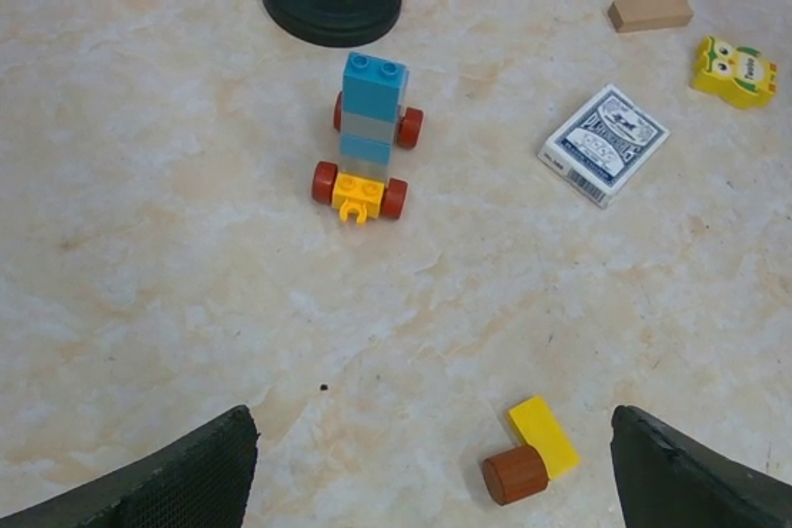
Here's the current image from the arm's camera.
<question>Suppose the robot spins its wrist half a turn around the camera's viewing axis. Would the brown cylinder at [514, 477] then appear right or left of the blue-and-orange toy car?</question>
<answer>Left.</answer>
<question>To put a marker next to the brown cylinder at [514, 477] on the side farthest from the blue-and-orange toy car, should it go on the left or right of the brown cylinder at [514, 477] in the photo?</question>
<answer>Right.</answer>
